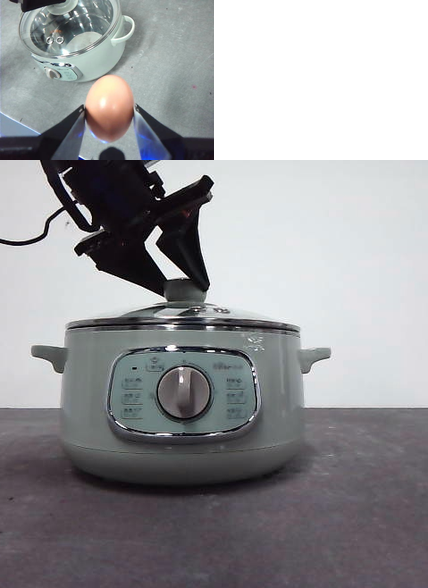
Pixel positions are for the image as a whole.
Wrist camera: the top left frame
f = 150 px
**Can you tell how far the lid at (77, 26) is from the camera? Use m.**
It's roughly 0.467 m from the lens.

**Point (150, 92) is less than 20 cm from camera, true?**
No.

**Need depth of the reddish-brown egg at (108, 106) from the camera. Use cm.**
Roughly 10.9 cm from the viewpoint.

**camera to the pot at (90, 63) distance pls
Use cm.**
The camera is 33.0 cm from the pot at (90, 63).

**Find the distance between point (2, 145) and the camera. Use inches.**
Somewhere near 2.1 in.

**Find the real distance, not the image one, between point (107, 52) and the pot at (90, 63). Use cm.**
It comes to 4.7 cm.

